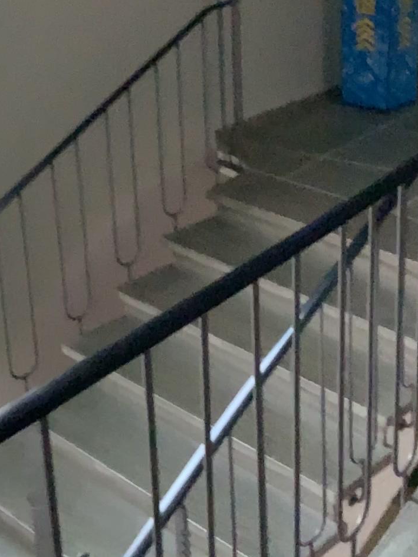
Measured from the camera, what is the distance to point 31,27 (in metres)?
4.24

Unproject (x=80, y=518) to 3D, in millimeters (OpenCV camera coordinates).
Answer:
(-460, 855, 3528)

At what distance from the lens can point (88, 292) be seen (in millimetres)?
4591

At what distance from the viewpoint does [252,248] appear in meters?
4.39

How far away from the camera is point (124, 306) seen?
4523mm

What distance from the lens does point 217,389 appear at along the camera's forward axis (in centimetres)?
389

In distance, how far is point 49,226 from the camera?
4.51 meters

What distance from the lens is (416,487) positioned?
2.50 m

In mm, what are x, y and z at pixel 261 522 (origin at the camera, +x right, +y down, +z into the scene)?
(118, 539, 2164)

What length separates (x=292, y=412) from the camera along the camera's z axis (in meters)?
2.20

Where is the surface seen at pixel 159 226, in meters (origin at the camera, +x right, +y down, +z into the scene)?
(-0.24, -0.26, 4.71)

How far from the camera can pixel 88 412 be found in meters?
3.98
